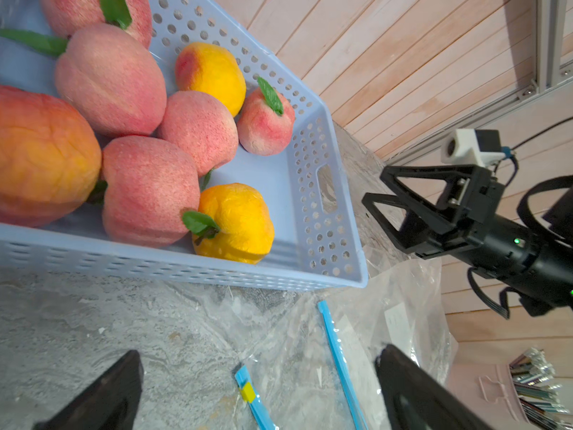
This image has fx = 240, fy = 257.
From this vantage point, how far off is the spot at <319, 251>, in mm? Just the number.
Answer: 280
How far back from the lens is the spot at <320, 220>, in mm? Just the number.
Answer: 290
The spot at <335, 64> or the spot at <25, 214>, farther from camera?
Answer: spot at <335, 64>
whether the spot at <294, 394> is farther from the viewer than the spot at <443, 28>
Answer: no
